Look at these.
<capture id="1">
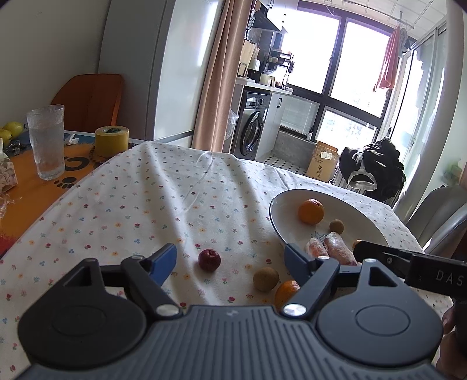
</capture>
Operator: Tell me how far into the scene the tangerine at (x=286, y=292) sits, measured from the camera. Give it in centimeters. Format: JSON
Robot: {"answer_cm": 18.8}
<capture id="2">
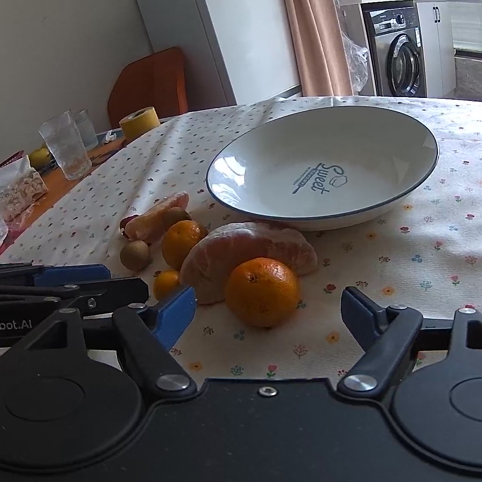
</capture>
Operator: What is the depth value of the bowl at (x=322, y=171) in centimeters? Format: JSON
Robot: {"answer_cm": 29.7}
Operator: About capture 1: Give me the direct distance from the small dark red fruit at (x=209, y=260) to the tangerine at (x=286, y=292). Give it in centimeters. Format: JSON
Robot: {"answer_cm": 8.5}
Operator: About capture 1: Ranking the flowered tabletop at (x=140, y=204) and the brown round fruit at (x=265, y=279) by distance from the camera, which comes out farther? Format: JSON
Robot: {"answer": "flowered tabletop"}
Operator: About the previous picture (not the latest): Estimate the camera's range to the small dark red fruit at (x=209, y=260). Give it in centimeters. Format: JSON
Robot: {"answer_cm": 22.0}
